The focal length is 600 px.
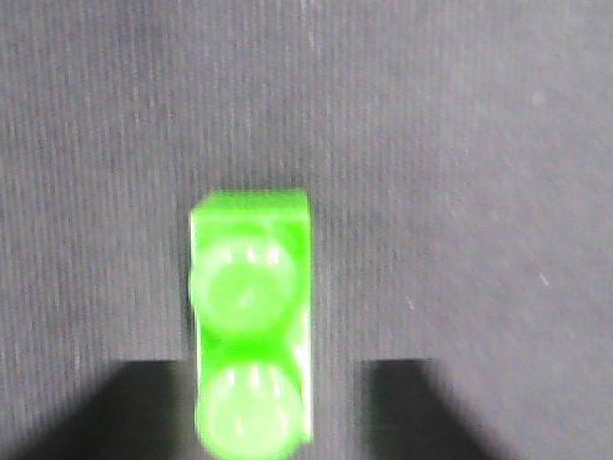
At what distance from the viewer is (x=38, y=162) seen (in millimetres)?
180

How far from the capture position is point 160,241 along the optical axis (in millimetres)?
188

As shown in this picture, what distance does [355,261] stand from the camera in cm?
18.8

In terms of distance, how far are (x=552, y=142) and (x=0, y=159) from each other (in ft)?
0.538

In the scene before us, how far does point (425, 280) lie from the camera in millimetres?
189

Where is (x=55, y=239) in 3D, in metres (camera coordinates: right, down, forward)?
(-0.079, 0.003, 0.186)

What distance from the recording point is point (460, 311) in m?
0.190

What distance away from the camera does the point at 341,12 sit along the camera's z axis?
17.3 cm

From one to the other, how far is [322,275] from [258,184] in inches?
1.37

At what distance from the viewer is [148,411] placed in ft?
0.311

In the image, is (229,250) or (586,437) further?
(586,437)

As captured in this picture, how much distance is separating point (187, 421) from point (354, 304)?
6.4cm

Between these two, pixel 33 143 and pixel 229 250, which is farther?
pixel 33 143

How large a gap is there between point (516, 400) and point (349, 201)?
8.2 centimetres

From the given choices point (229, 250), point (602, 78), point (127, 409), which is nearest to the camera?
point (127, 409)

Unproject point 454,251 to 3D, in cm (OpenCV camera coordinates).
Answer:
(4.5, 0.6, 18.7)

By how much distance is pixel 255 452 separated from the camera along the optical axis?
0.146 m

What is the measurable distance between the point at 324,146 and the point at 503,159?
5.2cm

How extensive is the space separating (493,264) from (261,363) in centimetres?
8.1

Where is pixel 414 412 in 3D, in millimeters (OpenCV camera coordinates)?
(15, 26, 87)

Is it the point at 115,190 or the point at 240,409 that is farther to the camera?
the point at 115,190

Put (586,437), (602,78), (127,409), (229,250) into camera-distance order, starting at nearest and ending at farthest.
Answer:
(127,409)
(229,250)
(602,78)
(586,437)

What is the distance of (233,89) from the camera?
0.178m
